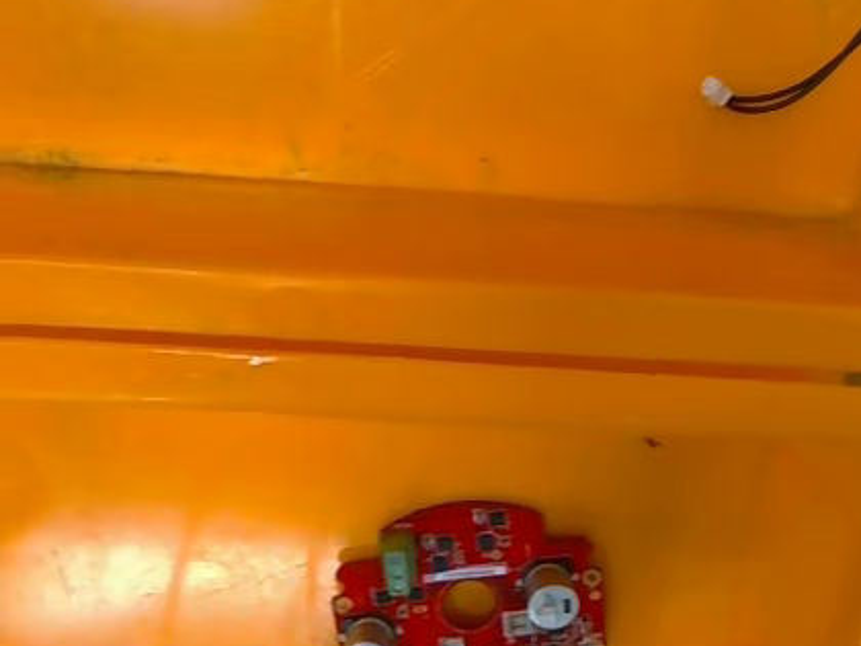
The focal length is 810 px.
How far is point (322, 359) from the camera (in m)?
0.173
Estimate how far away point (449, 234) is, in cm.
19.6
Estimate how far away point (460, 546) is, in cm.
26.6
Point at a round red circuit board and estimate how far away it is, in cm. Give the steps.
Pixel: (466, 620)
Opposite edges: (339, 634), (604, 605)
Span in the image = √((604 − 339)² + (634 − 605)²) = 267 px
Real span ≈ 9.0 cm
Distance = focal length × real span / span in the image = 810 × 9.0 / 267 = 27.3 cm
